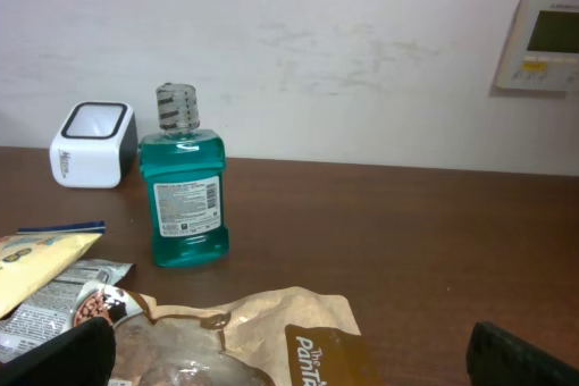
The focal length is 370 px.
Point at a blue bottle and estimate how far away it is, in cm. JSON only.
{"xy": [183, 151], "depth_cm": 31.6}
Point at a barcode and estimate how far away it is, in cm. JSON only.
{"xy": [214, 185], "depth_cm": 34.5}
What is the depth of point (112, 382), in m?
0.228
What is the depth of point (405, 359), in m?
0.292
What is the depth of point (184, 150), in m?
0.317
